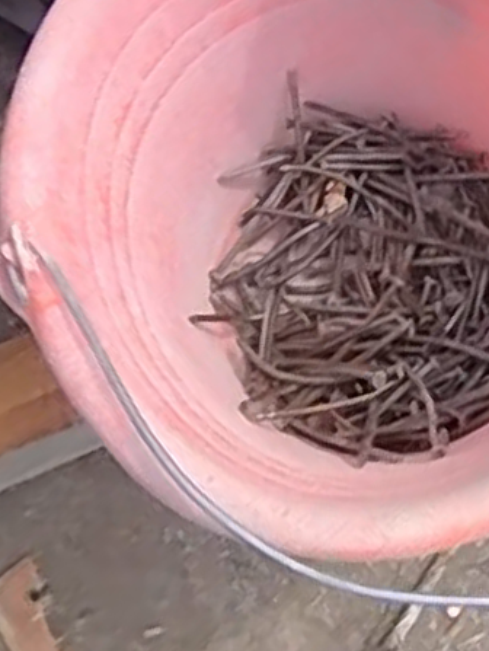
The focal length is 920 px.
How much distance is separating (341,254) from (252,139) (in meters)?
0.071

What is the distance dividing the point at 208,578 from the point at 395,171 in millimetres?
227

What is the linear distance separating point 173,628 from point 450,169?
26.8 centimetres

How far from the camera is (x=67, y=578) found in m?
0.510

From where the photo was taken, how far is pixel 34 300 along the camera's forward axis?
0.295 meters

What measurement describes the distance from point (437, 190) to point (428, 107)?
0.041 meters

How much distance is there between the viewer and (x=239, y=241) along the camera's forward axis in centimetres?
46.2

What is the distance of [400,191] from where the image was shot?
43.4 cm

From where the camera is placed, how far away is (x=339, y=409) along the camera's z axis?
1.347 feet

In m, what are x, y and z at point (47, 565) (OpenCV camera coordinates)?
(-0.098, 0.118, 0.512)

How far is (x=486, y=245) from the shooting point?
16.11 inches

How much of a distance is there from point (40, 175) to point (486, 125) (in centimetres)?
21.2

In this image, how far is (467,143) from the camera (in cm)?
43.5

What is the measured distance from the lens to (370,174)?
43.7 cm

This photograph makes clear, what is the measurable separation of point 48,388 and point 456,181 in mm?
220

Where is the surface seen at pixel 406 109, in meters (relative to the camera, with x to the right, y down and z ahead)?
(0.079, -0.106, 0.439)

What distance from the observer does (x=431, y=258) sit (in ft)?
1.371

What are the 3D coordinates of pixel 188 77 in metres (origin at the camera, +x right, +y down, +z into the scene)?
(-0.024, -0.108, 0.397)
